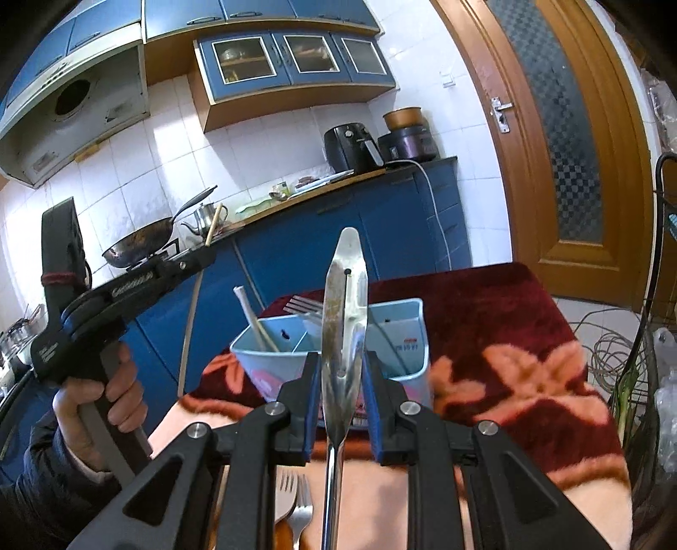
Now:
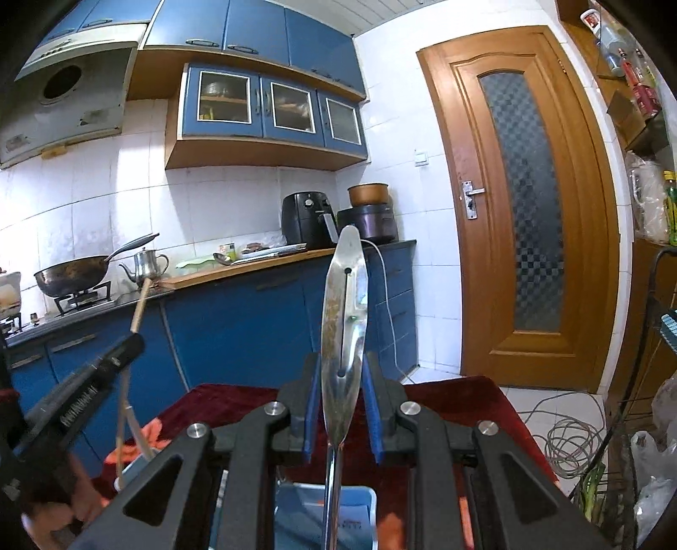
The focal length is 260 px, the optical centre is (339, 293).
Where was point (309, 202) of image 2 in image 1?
[349, 133]
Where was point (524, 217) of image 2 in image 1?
[555, 129]
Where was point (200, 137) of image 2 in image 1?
[233, 97]
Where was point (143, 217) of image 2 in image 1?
[194, 178]
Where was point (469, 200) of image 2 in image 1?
[499, 115]
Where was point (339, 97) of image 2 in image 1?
[354, 35]
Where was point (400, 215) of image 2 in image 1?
[437, 134]
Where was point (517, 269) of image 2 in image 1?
[555, 179]
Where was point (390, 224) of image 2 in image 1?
[429, 143]
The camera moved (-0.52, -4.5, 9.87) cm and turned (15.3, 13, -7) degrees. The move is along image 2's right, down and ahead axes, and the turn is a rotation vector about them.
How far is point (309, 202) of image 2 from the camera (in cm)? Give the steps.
Match in image 1: (349, 133)
Lens distortion: too large to triangulate
Estimated depth ≈ 110.8 cm
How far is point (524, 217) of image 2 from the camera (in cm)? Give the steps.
Match in image 1: (555, 129)
Lens distortion: too large to triangulate
Estimated depth ≈ 90.4 cm
